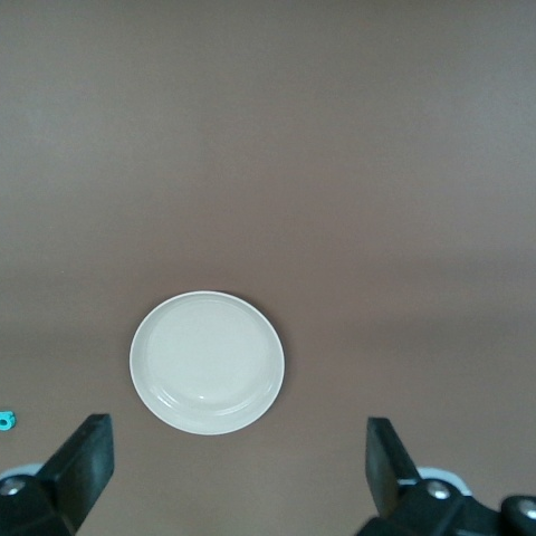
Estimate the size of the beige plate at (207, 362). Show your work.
Actual size ≈ 20.0 cm
Edge pixels: (130, 362), (285, 362)
Size in pixels = 285 - 130 = 155 px
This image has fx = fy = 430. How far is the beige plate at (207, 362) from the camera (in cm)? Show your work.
Distance = focal length * actual size / size in pixels = 430 * 20.0 / 155 = 55.5 cm
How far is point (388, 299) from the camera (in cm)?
55.8
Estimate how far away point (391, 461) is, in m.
0.119
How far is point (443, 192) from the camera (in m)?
0.529
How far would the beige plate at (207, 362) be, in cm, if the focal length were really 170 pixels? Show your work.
Distance = focal length * actual size / size in pixels = 170 * 20.0 / 155 = 21.9 cm
